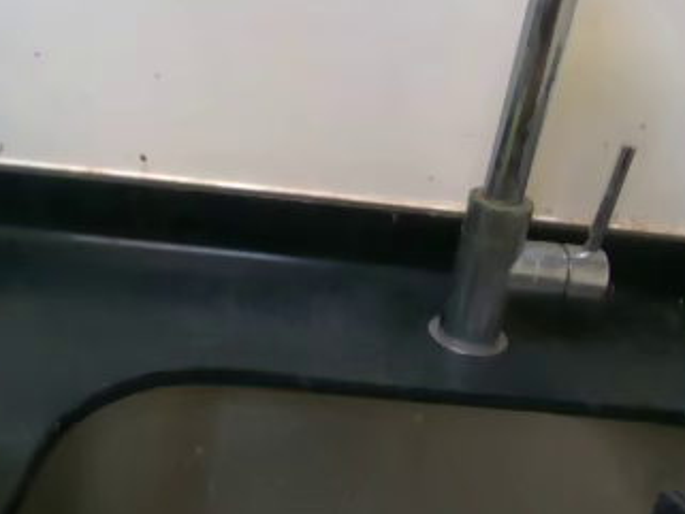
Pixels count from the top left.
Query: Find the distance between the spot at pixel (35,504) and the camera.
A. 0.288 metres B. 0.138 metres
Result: A. 0.288 metres
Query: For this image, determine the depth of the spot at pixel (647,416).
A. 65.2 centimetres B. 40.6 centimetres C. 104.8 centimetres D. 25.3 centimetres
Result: B. 40.6 centimetres
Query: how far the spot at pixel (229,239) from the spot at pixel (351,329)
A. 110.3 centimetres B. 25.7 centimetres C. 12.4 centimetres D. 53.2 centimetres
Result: C. 12.4 centimetres
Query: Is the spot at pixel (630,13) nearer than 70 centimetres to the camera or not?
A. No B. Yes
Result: B. Yes
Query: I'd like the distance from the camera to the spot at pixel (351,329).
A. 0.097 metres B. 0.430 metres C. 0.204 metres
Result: B. 0.430 metres
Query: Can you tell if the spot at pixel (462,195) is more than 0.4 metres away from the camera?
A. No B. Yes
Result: B. Yes
